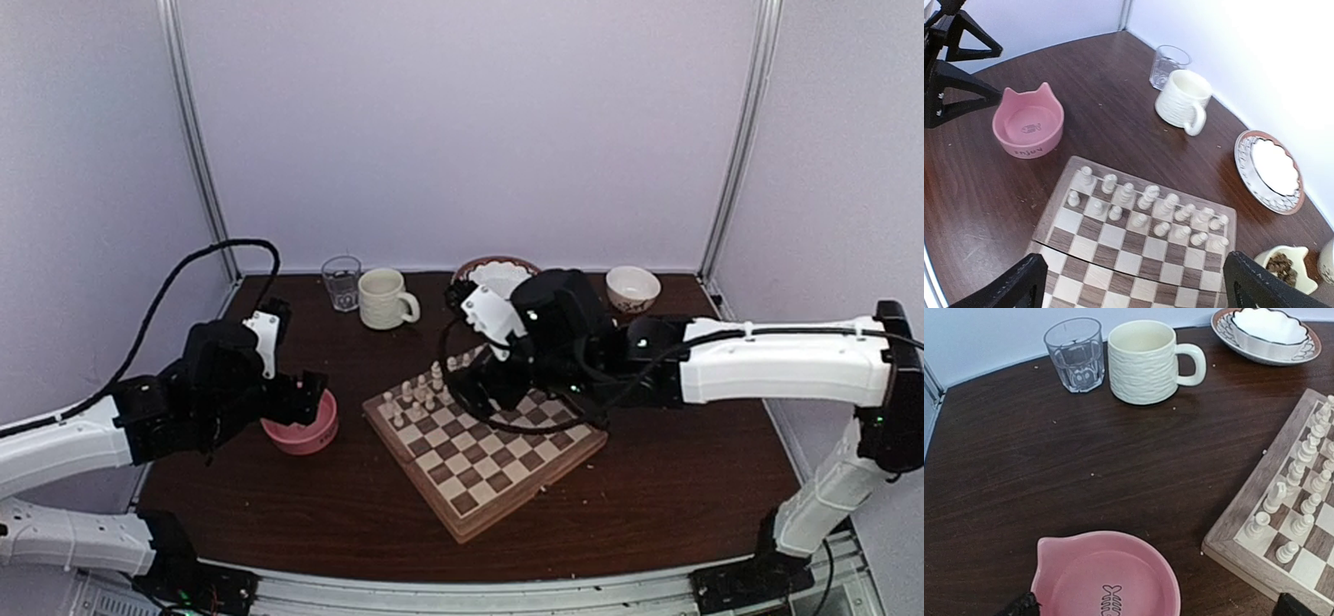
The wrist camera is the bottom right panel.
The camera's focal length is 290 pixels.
Measured from the fingertips, the pink cat bowl @ [1074, 592] is 7 inches away.
Depth-wise, along the approach, the mug @ [1142, 363] lies in front of the fingers by 12 inches.
To point straight at the mug @ [1142, 363], the robot's hand shifts in its camera picture up.
From the hand's current position, the mug @ [1142, 363] is to the left.
